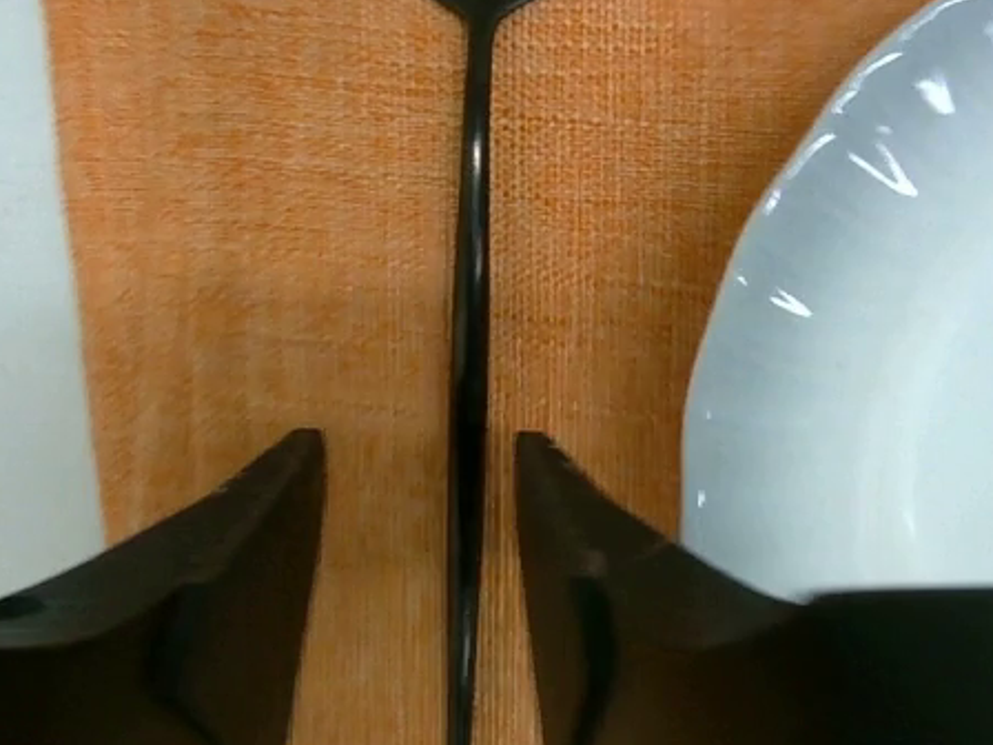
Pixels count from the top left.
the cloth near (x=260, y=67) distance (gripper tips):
8 centimetres
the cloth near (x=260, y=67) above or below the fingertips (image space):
Above
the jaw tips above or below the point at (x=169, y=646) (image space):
Above
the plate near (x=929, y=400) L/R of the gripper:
Right
